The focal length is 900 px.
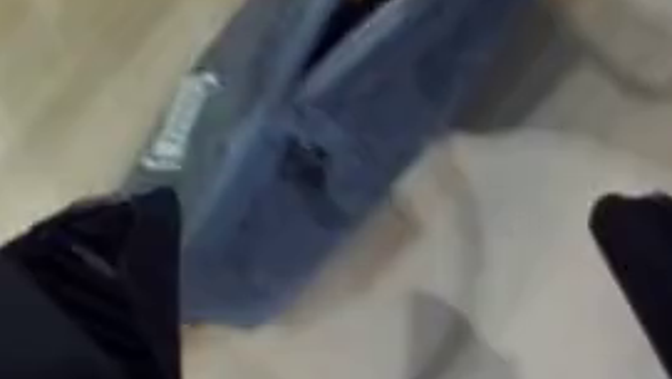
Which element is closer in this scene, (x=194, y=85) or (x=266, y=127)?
(x=266, y=127)

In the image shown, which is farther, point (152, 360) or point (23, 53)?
point (23, 53)

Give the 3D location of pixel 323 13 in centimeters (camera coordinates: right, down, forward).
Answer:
(-0.4, -5.3, 27.4)

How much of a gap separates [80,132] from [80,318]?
21.8 centimetres

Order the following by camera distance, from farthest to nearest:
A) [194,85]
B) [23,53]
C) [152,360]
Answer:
[23,53] > [194,85] > [152,360]

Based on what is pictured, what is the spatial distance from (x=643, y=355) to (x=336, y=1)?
190 mm

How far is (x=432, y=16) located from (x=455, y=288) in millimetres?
112

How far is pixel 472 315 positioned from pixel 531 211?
0.167 ft

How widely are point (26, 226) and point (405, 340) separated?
0.150 m

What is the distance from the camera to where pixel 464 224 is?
37.2 centimetres

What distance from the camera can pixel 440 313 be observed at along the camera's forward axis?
358mm

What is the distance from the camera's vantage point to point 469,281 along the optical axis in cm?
36.5

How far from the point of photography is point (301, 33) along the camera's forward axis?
27.2cm

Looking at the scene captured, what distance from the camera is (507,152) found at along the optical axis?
386mm

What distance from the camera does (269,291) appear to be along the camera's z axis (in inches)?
12.60

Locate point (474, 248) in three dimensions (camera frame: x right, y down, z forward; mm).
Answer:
(53, 23, 369)

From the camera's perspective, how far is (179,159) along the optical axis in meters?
0.299

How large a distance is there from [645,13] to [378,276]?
0.574 ft

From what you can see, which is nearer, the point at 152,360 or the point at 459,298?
the point at 152,360

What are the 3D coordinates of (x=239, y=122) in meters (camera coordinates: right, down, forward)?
(-0.029, -0.020, 0.267)

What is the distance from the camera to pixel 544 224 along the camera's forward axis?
0.379 m

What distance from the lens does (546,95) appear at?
39.8 cm

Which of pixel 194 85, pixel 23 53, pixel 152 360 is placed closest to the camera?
pixel 152 360
